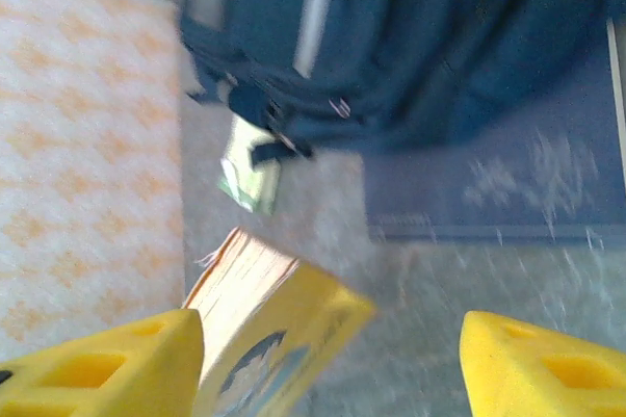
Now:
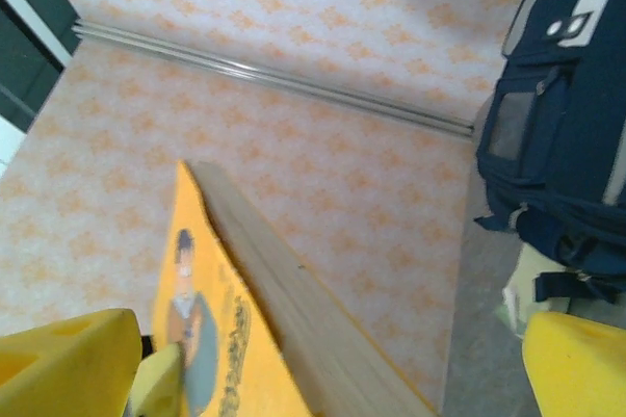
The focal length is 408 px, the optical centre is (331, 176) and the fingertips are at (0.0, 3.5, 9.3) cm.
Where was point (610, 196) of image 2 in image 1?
[302, 65]
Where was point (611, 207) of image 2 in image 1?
[302, 75]
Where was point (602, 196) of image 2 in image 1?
[293, 62]
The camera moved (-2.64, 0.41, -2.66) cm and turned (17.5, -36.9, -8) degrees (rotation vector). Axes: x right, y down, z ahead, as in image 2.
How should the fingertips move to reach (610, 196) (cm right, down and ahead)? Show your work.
Match in image 1: (302, 65)
Lens distortion: small, but the point shifts too little to triangulate reliably
Depth ≈ 27.1 cm
Right of the camera ≈ 18.8 cm
Down from the camera ≈ 1.3 cm
From the fingertips = (right, down, depth) − fingertips = (18.8, 1.3, 27.1) − (0.0, 3.5, 9.3) = (18.8, -2.2, 17.8) cm
Between the fingers? no
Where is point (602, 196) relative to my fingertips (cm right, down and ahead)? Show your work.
Match in image 1: (293, 62)
Lens distortion: small, but the point shifts too little to triangulate reliably
Depth ≈ 28.3 cm
Right of the camera ≈ 19.0 cm
Down from the camera ≈ 1.4 cm
From the fingertips = (right, down, depth) − fingertips = (19.0, 1.4, 28.3) − (0.0, 3.5, 9.3) = (19.0, -2.1, 19.0) cm
Between the fingers? no
